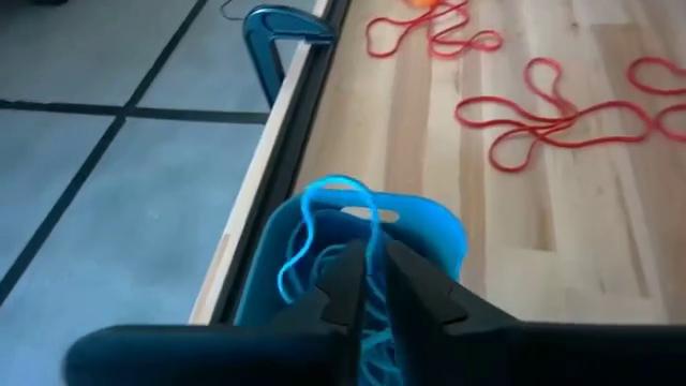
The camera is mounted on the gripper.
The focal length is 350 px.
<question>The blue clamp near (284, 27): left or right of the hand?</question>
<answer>left</answer>
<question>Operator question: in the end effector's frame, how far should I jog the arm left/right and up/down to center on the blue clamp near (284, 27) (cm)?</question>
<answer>left by 7.0 cm, then up by 9.4 cm</answer>
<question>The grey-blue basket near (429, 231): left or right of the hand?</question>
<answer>right</answer>
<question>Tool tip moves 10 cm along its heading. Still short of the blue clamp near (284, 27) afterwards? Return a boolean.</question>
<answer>true</answer>
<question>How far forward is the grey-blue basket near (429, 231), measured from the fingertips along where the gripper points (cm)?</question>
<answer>7.4 cm</answer>
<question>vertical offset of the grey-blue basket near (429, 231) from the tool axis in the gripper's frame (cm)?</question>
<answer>down by 2.7 cm</answer>
